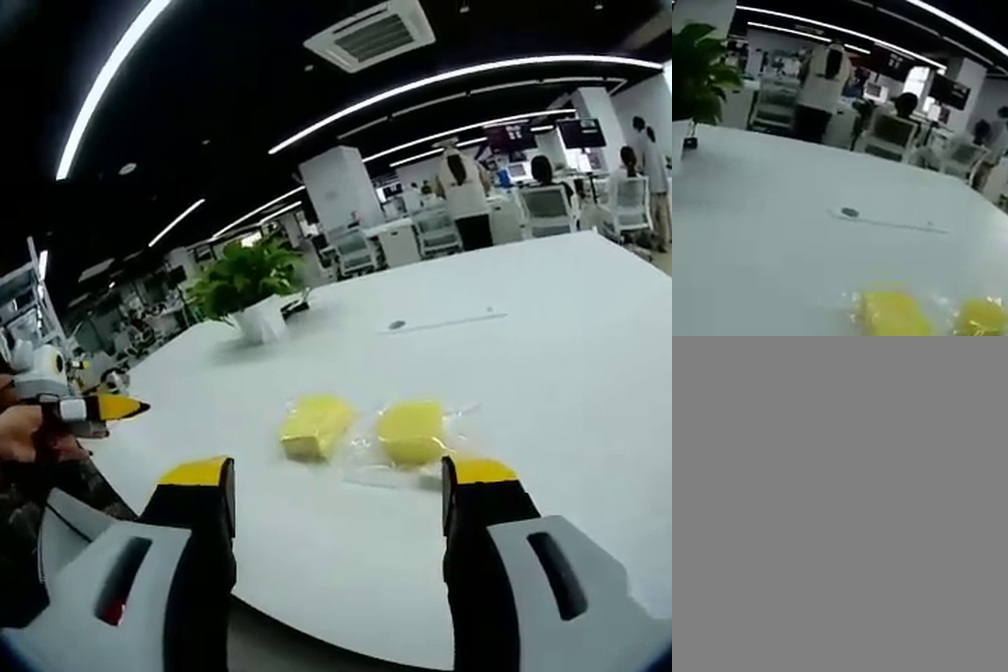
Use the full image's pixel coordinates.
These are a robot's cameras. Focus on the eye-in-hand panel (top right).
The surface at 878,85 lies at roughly 366 centimeters from the camera.
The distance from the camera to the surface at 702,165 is 69 centimeters.
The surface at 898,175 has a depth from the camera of 106 centimeters.
